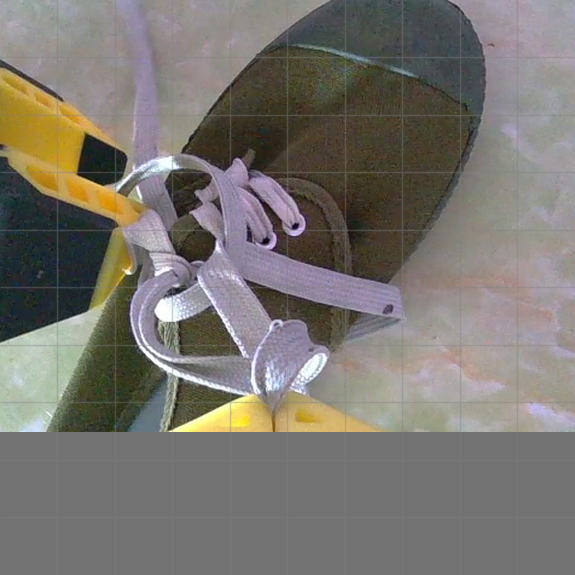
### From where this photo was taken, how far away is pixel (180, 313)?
13.7cm.

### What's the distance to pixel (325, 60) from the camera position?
18.4cm.

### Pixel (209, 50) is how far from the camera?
24.1cm.

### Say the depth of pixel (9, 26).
27.6cm.

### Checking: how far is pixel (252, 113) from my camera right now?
19.0cm.

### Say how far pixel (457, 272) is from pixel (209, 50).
16.0cm.

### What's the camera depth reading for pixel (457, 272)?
19.3cm.

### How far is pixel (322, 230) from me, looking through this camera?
15.9cm.

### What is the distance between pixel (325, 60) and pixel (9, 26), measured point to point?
21.1cm.

